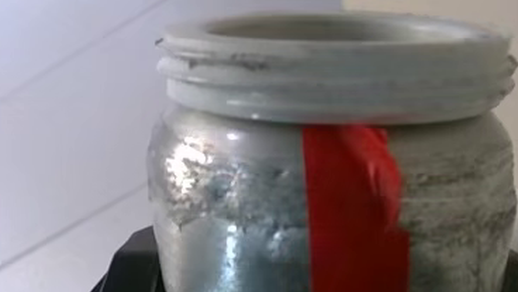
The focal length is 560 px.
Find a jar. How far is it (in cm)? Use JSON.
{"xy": [258, 82], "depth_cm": 5.6}
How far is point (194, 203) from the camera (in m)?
0.061
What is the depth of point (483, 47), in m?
0.059
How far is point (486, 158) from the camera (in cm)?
6.0
